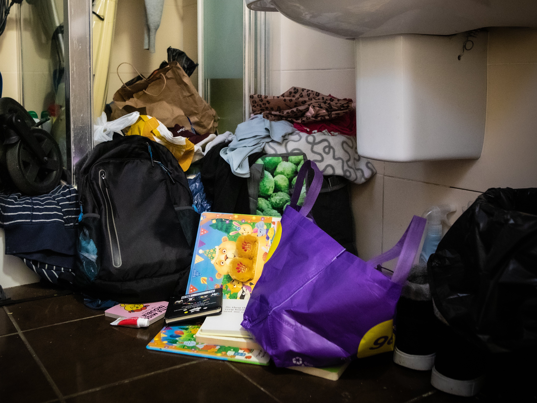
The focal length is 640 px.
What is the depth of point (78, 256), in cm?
186.7
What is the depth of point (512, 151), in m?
1.574
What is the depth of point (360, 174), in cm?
191.6
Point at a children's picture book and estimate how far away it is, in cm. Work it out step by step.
Pixel: (197, 349)
Opposite edges: (153, 338), (268, 359)
Size in pixels = sqrt((268 - 153)**2 + (359 - 338)**2) = 117 px
Actual size ~ 27.3 cm
Depth = focal length * actual size / size in pixels = 640 * 27.3 / 117 = 149.3 cm
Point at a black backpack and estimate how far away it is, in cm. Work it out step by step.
Pixel: (133, 223)
Opposite edges: (131, 135), (136, 301)
Size in pixels = sqrt((136 - 131)**2 + (301 - 135)**2) = 166 px
Actual size ~ 48.3 cm
Depth = focal length * actual size / size in pixels = 640 * 48.3 / 166 = 186.2 cm
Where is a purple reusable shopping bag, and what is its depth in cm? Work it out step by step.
Pixel: (325, 291)
Opposite edges: (289, 365), (414, 216)
Size in pixels = sqrt((414 - 289)**2 + (365 - 216)**2) = 194 px
Actual size ~ 41.1 cm
Depth = focal length * actual size / size in pixels = 640 * 41.1 / 194 = 135.6 cm
